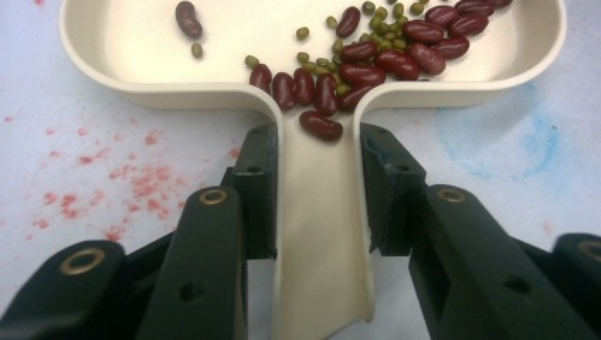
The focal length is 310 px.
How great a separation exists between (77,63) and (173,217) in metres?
0.056

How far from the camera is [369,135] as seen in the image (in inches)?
3.35

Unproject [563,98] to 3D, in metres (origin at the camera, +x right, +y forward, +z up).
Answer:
(0.102, 0.119, 0.028)

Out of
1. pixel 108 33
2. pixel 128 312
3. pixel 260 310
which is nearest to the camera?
pixel 128 312

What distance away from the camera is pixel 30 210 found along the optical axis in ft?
0.359

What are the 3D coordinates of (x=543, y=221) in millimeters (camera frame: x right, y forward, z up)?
(85, 107, -18)

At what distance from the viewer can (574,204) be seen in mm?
108

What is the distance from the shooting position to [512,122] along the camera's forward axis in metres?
0.116

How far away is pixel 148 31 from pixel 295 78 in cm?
6.2

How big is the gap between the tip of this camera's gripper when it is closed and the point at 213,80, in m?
0.046

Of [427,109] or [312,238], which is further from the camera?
[427,109]

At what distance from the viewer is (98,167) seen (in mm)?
112

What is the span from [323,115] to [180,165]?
55 mm

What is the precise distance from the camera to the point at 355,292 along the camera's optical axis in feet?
0.300

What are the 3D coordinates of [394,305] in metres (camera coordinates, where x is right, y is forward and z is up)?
(0.031, 0.100, -0.044)

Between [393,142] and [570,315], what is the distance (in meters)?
0.050

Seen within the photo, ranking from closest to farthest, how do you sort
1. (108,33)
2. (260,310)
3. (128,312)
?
(128,312), (260,310), (108,33)

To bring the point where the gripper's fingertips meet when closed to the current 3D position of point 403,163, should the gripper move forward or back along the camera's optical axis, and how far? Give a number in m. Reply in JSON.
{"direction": "back", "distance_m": 0.039}

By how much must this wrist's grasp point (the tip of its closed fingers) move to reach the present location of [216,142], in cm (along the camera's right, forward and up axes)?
(-3.6, 0.6, 0.6)

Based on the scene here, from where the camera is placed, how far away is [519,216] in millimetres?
108

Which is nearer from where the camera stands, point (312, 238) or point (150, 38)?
point (312, 238)

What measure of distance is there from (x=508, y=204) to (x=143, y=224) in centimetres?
12.8

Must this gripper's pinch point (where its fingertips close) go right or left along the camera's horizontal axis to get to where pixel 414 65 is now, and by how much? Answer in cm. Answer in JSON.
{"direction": "right", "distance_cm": 3.4}

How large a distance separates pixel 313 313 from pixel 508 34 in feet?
0.397

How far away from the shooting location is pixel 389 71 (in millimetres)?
107

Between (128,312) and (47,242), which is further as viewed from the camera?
(47,242)

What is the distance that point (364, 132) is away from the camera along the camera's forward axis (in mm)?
88
